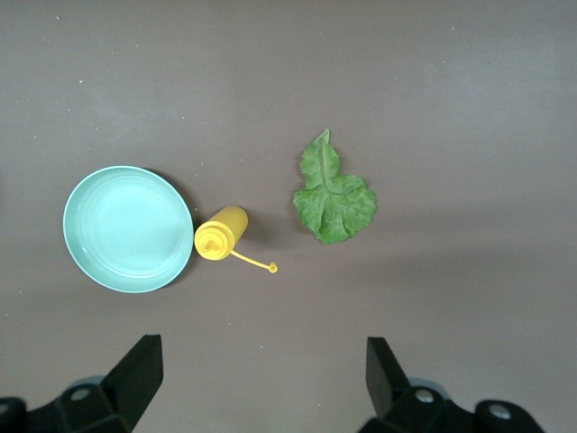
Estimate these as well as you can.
Work out the vector from the gripper's fingertips to the yellow squeeze bottle, giving x, y, z in metres along the camera axes x right, y down, z forward.
[-0.073, -0.039, 0.235]
Express the green lettuce leaf's location in a fingertip-centered frame whose axes match the camera (x right, y down, z forward). Units: metres.
[0.079, -0.080, 0.372]
